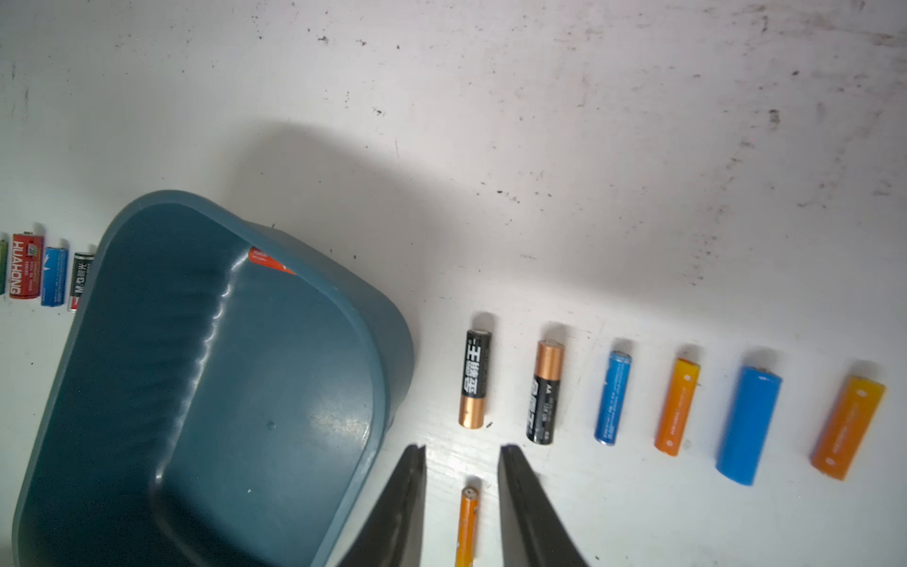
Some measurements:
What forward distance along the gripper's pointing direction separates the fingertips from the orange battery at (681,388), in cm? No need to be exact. About 5 centimetres
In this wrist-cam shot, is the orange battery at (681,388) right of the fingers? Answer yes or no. Yes
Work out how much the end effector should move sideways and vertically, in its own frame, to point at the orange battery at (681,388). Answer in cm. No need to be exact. Right by 11 centimetres; down by 2 centimetres
